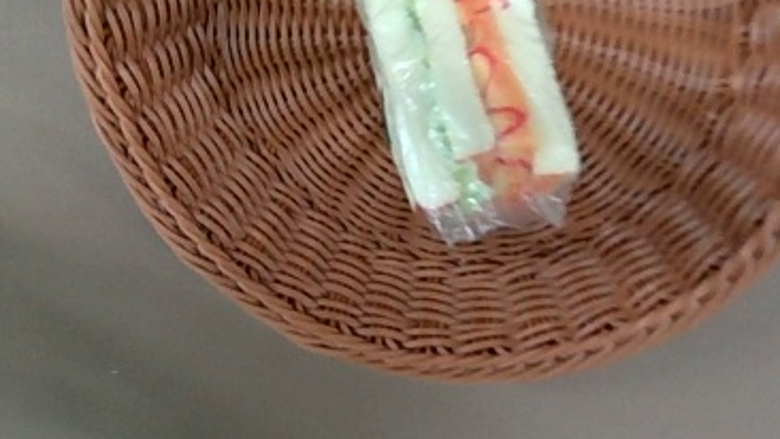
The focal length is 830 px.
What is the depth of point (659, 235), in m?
0.340
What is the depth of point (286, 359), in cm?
41.2
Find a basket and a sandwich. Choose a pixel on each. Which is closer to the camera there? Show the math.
Basket: pixel (231, 186), depth ~ 34.7 cm
Sandwich: pixel (463, 50), depth ~ 24.6 cm
Comparison: 24.6 < 34.7
Closer to the camera: sandwich
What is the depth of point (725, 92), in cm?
33.2
